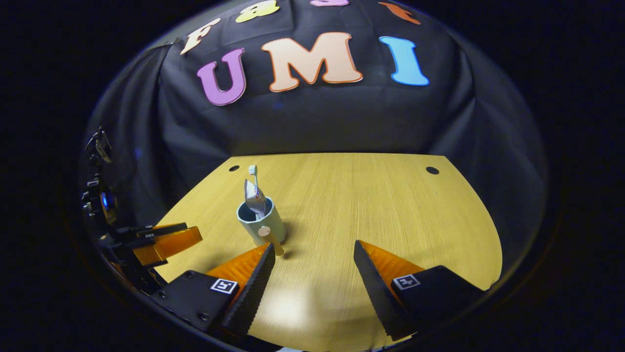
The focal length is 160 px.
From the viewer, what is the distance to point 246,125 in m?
0.63

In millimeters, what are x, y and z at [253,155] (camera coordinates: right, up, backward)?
(-300, 143, -737)

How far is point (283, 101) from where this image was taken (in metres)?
0.55

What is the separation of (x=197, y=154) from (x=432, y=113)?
3.677ft

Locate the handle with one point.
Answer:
(271, 239)

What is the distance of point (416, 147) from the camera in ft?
1.89

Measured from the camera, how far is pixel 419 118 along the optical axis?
1.587 feet

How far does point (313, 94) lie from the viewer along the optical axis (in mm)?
518

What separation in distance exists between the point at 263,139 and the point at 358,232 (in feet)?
1.92

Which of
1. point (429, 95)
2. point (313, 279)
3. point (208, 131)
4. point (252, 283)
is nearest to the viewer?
point (252, 283)

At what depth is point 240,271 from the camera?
0.277 feet

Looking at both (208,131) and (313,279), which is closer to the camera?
(313,279)

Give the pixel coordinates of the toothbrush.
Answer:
(253,172)

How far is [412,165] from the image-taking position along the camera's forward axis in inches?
21.28

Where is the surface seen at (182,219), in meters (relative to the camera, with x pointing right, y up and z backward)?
(-0.504, -0.171, -0.430)

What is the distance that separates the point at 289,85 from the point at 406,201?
2.056 ft

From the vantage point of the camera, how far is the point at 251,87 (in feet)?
1.68

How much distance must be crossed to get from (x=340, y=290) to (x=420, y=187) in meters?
0.44

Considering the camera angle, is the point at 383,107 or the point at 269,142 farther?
the point at 269,142

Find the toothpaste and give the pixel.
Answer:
(255, 198)
